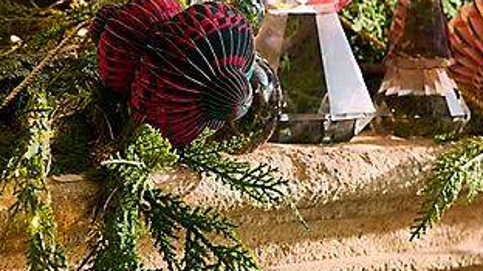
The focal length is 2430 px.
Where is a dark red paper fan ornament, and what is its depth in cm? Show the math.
Pixel: (195, 73)
Endpoints: (157, 129), (237, 11)
Size in the image = √((237 - 157)² + (129 - 11)²) = 143 px
True size ≈ 7.4 cm
Depth = focal length × true size / size in the image = 2430 × 7.4 / 143 = 125.7 cm
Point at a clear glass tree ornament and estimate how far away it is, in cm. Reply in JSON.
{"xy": [308, 5], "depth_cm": 143.5}
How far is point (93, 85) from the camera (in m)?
1.31
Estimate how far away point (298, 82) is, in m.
1.43
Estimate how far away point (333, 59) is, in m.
1.43
